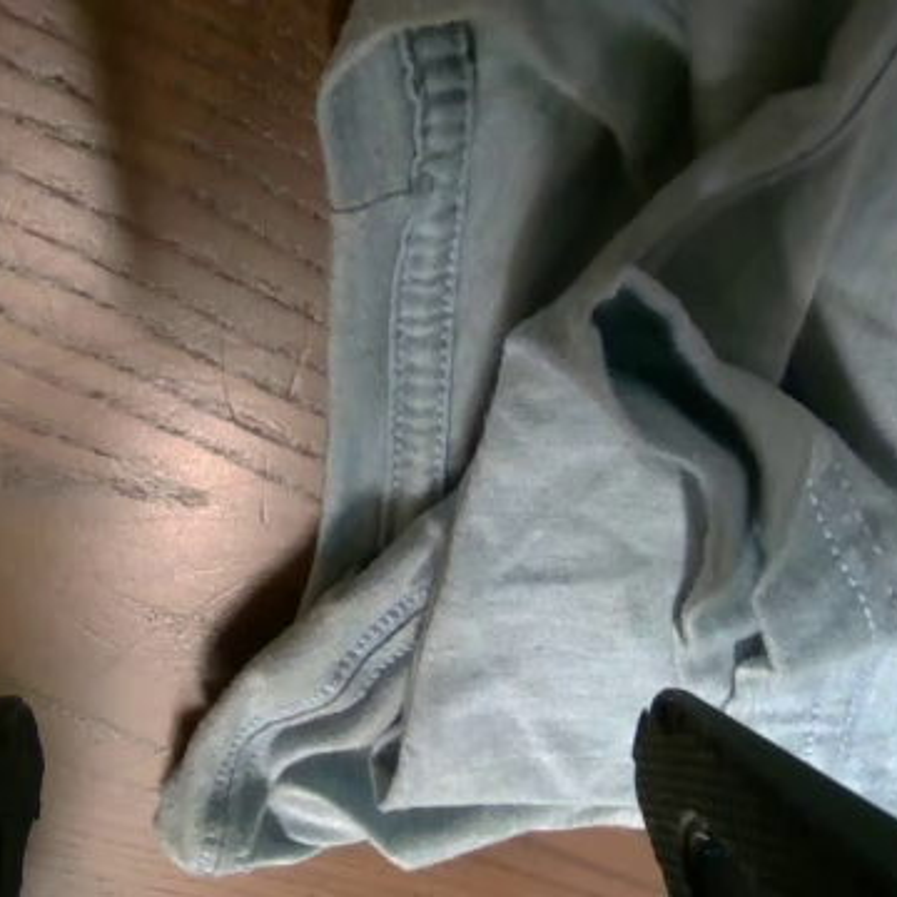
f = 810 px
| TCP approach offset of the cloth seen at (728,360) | 0.030 meters |
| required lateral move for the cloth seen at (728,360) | right |
